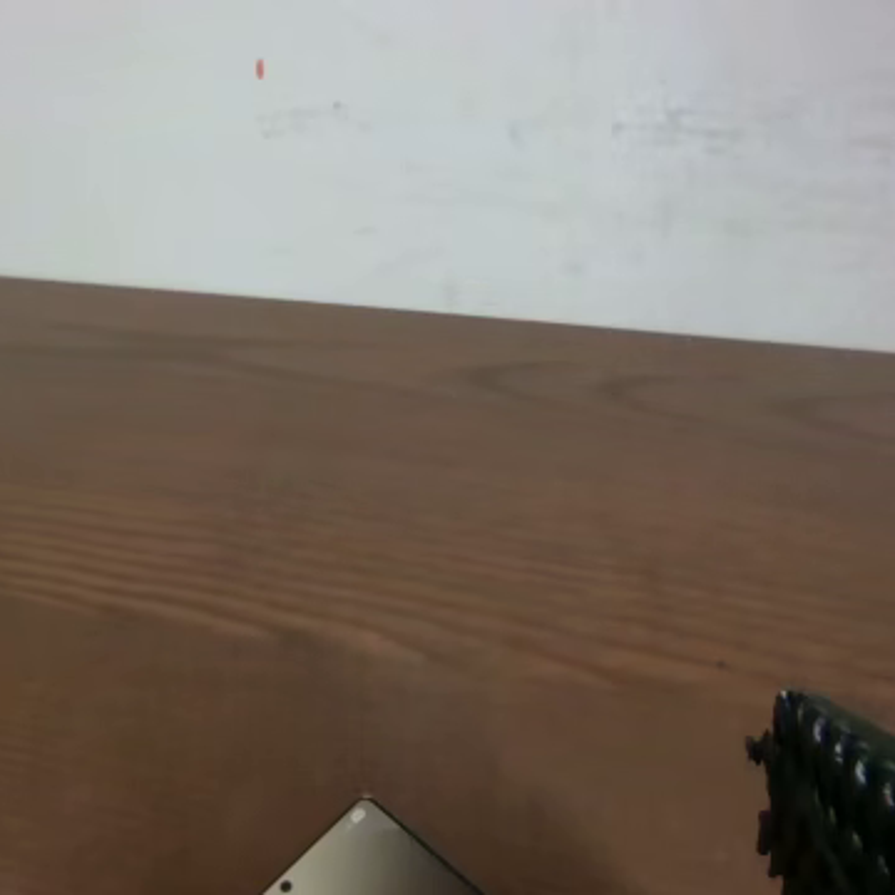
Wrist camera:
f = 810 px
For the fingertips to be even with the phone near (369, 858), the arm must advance 9.2 cm.
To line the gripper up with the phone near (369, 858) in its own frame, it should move 0.3 cm left and 14.5 cm down.
